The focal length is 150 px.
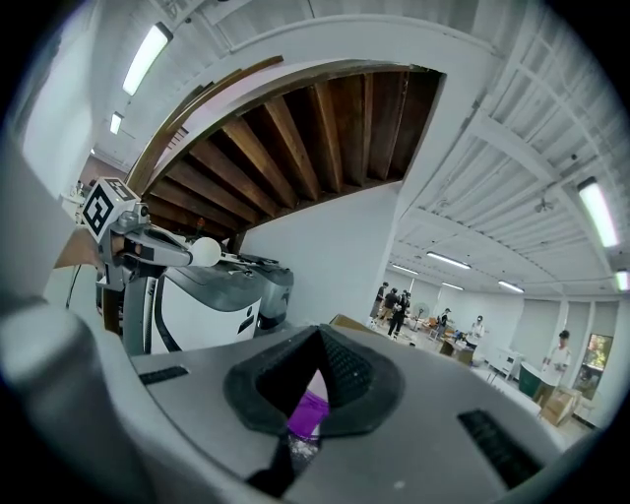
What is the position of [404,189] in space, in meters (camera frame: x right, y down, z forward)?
(0.982, -0.722, 1.496)

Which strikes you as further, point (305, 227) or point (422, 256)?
point (422, 256)

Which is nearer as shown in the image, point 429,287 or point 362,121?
point 362,121

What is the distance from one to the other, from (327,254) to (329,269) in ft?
0.551

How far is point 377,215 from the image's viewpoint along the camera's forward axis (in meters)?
1.613

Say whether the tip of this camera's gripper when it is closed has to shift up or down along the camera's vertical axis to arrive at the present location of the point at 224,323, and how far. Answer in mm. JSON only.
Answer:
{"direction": "down", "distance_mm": 223}

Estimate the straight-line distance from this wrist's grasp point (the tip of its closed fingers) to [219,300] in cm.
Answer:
52.1

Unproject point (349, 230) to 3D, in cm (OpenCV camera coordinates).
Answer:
(35.4, -24.1, 164.3)

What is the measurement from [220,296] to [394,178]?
1.915 m

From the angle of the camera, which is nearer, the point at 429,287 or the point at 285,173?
the point at 285,173

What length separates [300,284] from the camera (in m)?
1.694

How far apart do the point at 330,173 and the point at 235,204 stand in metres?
1.029

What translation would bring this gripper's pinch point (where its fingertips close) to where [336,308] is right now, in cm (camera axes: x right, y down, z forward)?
(20.6, 58.7, 150.8)

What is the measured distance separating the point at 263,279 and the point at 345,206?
3.858 ft

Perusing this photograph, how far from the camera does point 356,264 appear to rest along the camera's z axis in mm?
1618

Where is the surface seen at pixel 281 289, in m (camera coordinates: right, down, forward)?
(-0.325, 0.326, 1.241)

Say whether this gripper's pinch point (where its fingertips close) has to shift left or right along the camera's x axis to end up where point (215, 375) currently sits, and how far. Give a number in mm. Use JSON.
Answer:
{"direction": "left", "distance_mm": 34}

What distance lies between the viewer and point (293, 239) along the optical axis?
68.52 inches

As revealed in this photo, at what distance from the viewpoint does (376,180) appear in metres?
1.548

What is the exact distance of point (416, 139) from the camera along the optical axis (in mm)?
989

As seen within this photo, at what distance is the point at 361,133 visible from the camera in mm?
891

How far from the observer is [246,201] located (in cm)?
144.2

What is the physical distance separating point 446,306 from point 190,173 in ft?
22.825

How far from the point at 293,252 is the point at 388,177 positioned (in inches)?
55.85

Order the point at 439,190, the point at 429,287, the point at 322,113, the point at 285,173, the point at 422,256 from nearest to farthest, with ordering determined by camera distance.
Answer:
the point at 322,113, the point at 285,173, the point at 439,190, the point at 422,256, the point at 429,287

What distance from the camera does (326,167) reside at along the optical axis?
1240mm

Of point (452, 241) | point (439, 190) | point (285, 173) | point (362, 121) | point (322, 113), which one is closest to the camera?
point (322, 113)
